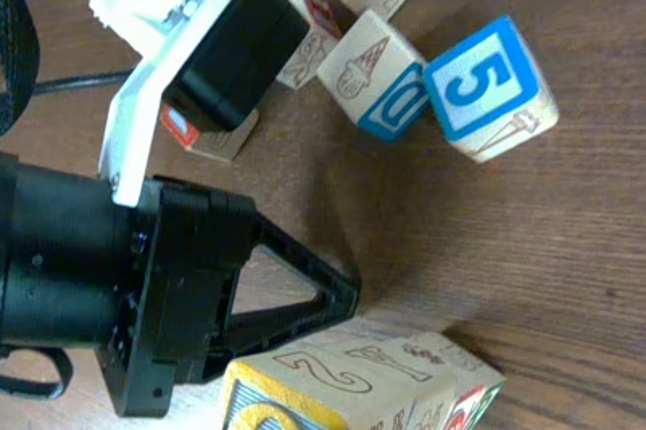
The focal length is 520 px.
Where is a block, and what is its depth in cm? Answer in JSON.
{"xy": [492, 97], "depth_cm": 16.4}
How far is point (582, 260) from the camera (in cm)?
17.4
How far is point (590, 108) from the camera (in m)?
0.173
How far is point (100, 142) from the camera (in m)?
0.347
